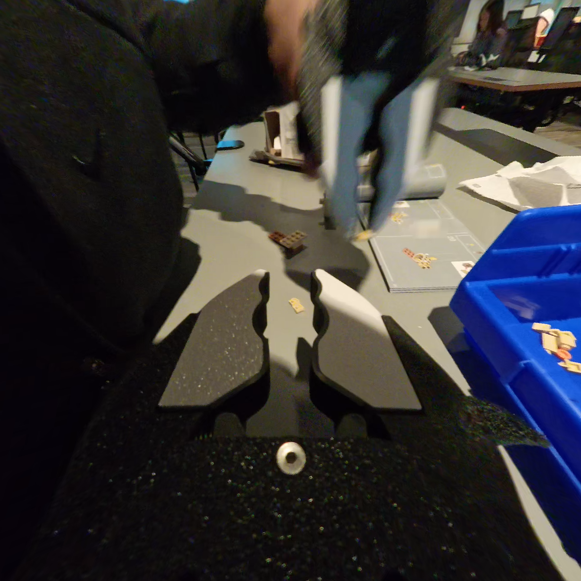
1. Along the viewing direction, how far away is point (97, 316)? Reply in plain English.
From the viewpoint of this photo, point (97, 316) is 6.2 inches away.
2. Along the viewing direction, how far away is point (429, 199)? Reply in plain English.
From the viewpoint of this photo, point (429, 199) is 14.2 inches away.
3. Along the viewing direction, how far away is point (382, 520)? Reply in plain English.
From the viewpoint of this photo, point (382, 520) is 1.7 inches away.
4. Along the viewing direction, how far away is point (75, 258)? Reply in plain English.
From the viewpoint of this photo, point (75, 258) is 5.2 inches away.
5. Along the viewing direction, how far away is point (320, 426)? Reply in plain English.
From the viewpoint of this photo, point (320, 426) is 6.3 inches away.
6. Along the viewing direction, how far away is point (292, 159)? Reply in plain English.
From the viewpoint of this photo, point (292, 159) is 18.6 inches away.
